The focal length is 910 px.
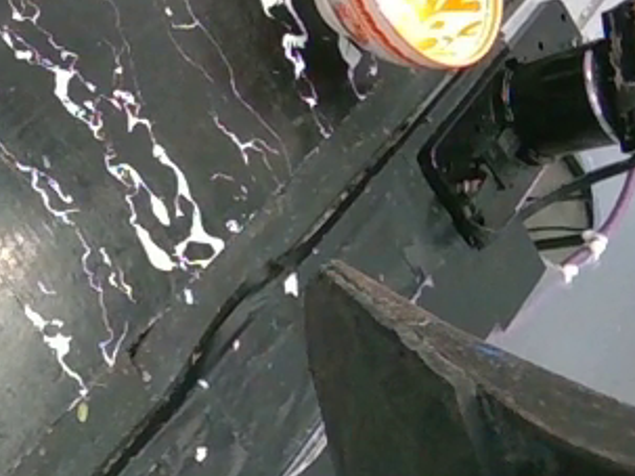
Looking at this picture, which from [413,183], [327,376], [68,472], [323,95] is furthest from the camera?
[413,183]

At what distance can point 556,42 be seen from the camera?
66.0cm

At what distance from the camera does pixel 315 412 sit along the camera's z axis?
1.509 feet

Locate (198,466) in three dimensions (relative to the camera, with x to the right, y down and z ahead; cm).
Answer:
(-5.3, 10.0, 40.7)

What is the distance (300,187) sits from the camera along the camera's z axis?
475 mm

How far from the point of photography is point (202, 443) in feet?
1.349

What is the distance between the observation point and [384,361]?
11.7 cm

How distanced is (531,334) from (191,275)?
0.861 feet

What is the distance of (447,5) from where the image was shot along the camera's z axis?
1.708 ft

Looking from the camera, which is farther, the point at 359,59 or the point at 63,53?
the point at 359,59

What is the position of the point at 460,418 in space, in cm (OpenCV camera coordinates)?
(1.3, 1.7, 9.6)

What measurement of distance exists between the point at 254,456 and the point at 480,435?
1.151ft

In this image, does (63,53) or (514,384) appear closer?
(514,384)

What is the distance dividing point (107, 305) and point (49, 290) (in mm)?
29

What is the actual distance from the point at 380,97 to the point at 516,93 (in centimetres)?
9.8

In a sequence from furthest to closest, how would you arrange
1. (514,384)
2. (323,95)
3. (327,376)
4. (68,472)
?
(323,95), (68,472), (327,376), (514,384)

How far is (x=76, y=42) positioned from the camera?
0.383 metres

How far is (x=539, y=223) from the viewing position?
61.9 cm

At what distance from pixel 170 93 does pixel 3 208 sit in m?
0.106

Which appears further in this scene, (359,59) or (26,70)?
(359,59)

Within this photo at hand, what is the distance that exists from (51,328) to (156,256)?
0.205 feet

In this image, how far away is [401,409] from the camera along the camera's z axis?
11.1 cm

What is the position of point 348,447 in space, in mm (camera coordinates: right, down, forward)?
(3, 28, 131)
